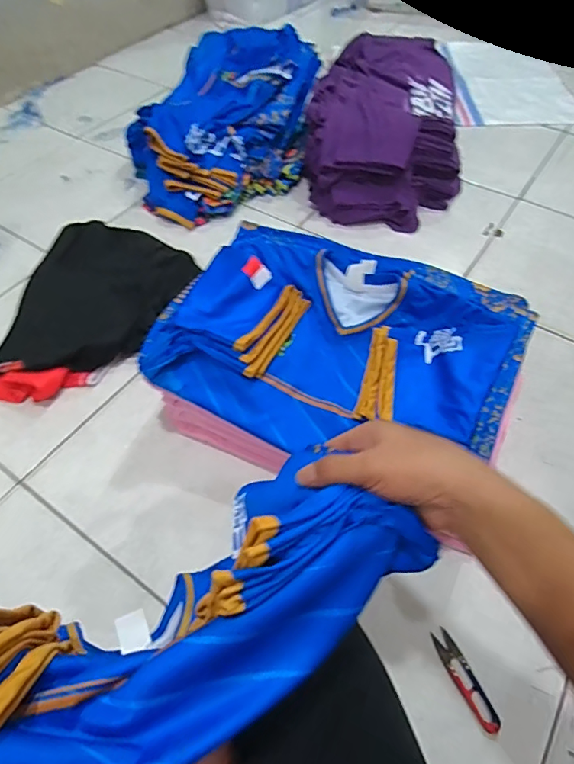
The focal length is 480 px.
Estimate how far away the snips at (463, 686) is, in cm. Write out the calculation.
Opposite edges: (431, 632), (494, 736)
True size ≈ 15.2 cm
Size in pixels = sqrt((494 - 431)^2 + (736 - 632)^2) = 122 px
Distance = focal length * true size / size in pixels = 480 * 15.2 / 122 = 59.8 cm
